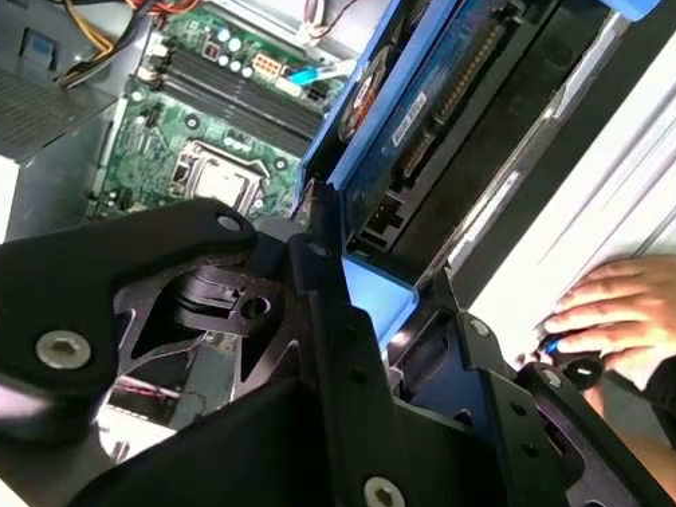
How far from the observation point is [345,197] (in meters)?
0.149

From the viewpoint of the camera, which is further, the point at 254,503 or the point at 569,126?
the point at 569,126

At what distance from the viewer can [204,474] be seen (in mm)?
63

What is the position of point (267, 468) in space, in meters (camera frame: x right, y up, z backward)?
(-0.009, -0.028, -0.067)

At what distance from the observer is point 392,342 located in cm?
14.0

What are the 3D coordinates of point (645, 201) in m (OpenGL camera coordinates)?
(0.273, 0.046, -0.465)

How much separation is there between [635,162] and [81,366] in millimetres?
487

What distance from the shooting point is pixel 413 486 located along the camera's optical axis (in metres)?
0.067

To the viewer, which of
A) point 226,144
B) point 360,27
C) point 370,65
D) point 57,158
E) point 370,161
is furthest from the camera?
point 226,144

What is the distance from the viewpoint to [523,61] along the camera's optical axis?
11.4cm

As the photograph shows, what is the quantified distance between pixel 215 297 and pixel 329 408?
1.62 inches

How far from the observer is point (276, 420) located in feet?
0.247

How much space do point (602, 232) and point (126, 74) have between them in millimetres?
424

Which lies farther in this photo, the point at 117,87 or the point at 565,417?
the point at 117,87

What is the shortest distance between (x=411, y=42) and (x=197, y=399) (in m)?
0.324

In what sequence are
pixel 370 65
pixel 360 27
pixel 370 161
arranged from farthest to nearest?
pixel 360 27 > pixel 370 65 > pixel 370 161

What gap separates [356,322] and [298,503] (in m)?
0.035

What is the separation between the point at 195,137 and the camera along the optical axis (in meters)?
0.419

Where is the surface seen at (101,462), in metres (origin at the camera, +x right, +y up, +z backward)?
(-0.030, -0.026, -0.066)

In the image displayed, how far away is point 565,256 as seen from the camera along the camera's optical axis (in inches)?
19.39

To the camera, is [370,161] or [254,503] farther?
[370,161]

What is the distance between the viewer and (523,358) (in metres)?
0.544

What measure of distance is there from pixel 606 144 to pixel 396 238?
382 millimetres
